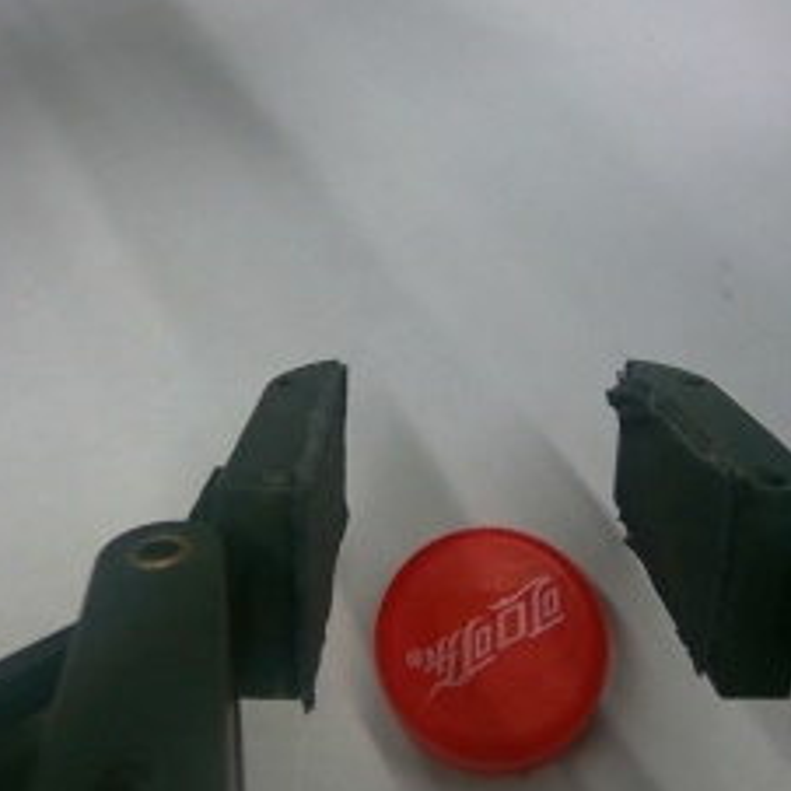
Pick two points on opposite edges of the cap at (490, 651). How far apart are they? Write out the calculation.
Real size ≈ 2.9 cm
Edge pixels: (376, 651), (607, 651)
Size in the image = 607 - 376 = 231 px
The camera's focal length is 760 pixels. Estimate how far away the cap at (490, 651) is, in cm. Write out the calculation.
Distance = focal length · real size / size in the image = 760 · 2.9 / 231 = 9.5 cm
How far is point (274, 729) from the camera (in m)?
0.101
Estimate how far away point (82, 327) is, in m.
0.137
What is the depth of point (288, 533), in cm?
6.9
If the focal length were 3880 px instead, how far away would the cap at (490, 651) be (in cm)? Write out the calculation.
Distance = focal length · real size / size in the image = 3880 · 2.9 / 231 = 48.7 cm
